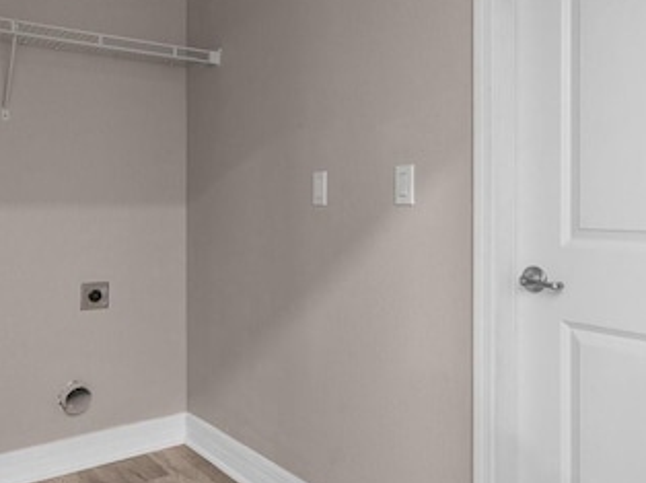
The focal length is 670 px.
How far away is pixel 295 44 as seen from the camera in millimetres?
2195

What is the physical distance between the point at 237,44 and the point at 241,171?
1.58 ft

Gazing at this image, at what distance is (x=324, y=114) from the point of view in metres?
2.07

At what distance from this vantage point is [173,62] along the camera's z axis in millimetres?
2831

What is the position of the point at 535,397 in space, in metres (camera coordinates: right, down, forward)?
(0.49, 0.36, 1.55)

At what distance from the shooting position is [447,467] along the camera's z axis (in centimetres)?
171

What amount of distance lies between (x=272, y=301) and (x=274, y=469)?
1.93 feet

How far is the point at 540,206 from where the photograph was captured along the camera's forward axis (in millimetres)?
1514

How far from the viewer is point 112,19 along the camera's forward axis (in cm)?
268

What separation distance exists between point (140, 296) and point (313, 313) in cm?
96

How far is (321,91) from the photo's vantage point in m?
2.08

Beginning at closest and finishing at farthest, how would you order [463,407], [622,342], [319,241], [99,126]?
[622,342] → [463,407] → [319,241] → [99,126]

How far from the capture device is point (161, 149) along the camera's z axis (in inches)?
111

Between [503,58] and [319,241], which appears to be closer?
[503,58]

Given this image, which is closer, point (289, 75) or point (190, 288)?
point (289, 75)

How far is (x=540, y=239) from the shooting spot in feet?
4.98

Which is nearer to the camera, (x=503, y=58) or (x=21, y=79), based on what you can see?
(x=503, y=58)

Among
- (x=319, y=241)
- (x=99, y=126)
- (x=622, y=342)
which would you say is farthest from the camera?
(x=99, y=126)

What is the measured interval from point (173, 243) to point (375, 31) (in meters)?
1.41

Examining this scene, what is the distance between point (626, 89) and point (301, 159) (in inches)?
42.5

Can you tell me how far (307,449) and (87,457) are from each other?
100 centimetres

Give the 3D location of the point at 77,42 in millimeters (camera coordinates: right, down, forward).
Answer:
(-878, -715, 2396)

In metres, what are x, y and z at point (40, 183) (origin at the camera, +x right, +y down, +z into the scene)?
(-1.06, -0.22, 2.53)
